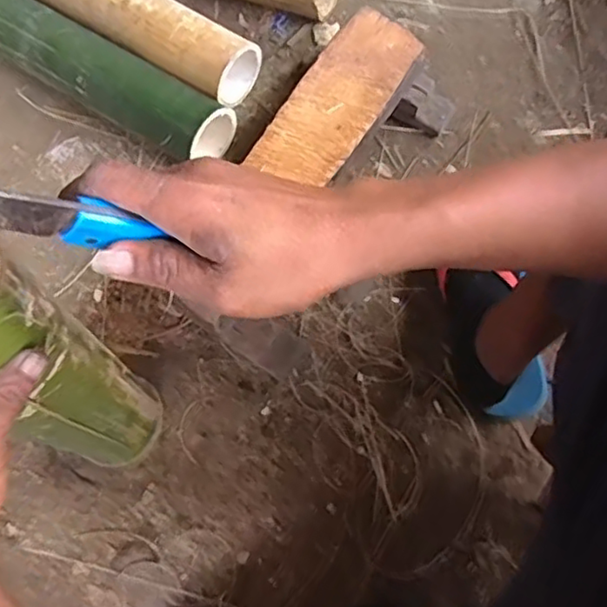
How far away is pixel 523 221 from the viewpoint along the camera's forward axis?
0.306 meters

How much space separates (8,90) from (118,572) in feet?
2.240

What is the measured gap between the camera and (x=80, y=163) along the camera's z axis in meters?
0.906

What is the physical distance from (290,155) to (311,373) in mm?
263

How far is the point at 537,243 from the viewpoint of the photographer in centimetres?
31.6

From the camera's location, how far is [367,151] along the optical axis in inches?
35.18

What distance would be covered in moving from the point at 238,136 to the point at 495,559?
0.614 m

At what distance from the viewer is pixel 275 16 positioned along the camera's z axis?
0.940 meters

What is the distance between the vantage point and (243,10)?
3.155 feet

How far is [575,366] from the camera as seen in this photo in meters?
0.441

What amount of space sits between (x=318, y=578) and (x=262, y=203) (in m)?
0.547

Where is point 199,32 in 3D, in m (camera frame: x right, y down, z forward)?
(-0.139, -0.363, 0.846)

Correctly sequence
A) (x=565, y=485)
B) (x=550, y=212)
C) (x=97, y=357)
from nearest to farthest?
(x=550, y=212) → (x=565, y=485) → (x=97, y=357)

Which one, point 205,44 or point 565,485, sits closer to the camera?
point 565,485

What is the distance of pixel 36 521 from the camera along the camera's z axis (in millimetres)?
749

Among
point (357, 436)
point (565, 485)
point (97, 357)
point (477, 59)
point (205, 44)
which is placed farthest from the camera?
point (477, 59)

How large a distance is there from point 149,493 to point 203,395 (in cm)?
12.1

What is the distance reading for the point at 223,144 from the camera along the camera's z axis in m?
0.871

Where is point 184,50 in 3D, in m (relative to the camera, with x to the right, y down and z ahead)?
(-0.158, -0.337, 0.846)

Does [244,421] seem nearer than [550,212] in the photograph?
No

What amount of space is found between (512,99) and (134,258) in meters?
0.766

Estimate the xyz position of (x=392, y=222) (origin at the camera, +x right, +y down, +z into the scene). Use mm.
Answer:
(42, -38, 301)

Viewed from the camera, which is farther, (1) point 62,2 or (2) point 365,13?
(1) point 62,2
